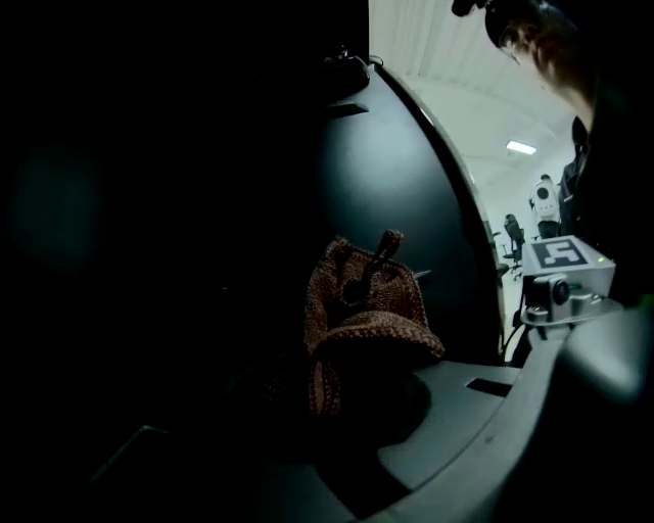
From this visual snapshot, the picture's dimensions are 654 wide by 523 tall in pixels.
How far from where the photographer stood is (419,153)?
139 millimetres

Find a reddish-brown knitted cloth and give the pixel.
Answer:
(369, 306)

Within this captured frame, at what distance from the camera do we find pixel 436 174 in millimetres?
137
